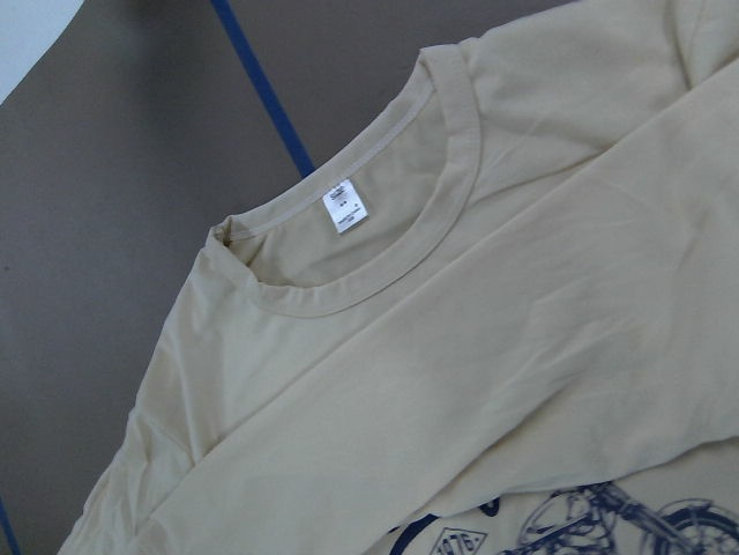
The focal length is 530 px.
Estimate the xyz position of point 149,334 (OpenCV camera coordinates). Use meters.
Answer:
(-0.157, 0.042, 0.379)

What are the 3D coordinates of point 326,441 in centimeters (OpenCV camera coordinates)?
(-2.7, 9.9, 31.9)

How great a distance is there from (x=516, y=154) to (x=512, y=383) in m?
0.116

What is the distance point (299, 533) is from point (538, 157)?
259 mm

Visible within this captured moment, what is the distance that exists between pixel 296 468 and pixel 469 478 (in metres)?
0.110

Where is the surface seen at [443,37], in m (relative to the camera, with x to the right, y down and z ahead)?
(0.039, -0.127, 0.285)

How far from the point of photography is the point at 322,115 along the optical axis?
31.6 cm

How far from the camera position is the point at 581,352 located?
25.6 centimetres

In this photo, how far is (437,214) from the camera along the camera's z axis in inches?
11.33

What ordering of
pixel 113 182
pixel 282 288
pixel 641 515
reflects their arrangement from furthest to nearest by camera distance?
pixel 113 182, pixel 282 288, pixel 641 515

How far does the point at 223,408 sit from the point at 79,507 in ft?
0.561

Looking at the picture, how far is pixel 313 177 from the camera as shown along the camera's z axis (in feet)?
1.042

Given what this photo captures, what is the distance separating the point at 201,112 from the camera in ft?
1.156

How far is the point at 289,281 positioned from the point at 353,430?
0.319ft

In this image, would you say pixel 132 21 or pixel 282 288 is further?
pixel 132 21

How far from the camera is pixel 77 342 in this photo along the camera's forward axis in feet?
1.341

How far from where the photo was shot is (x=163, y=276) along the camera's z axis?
0.372m

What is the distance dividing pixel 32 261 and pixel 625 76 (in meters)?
0.436

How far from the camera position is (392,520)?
294mm

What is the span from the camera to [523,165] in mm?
269

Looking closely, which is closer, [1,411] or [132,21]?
[132,21]

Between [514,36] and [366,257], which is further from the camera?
[366,257]

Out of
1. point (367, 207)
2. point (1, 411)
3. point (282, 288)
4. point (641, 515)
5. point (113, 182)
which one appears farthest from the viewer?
point (1, 411)
